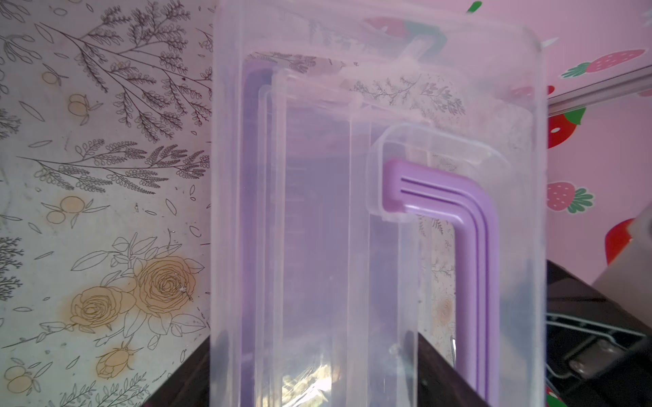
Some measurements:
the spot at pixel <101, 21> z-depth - 16.0 centimetres
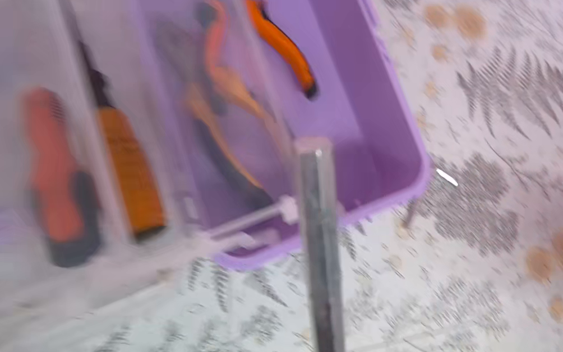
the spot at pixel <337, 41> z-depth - 31.7 centimetres
